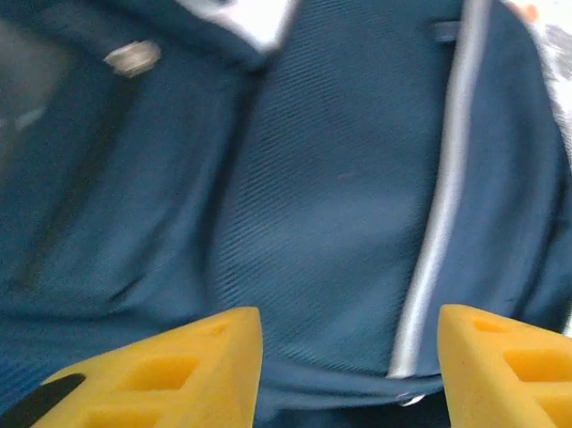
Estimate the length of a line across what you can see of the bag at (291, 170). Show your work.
Actual size ≈ 29.7 cm
Opposite edges: (5, 170), (569, 170)
Apparent size = 569 - 5 = 564 px
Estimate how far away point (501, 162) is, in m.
0.237
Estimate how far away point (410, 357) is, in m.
0.198
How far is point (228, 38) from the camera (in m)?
0.195
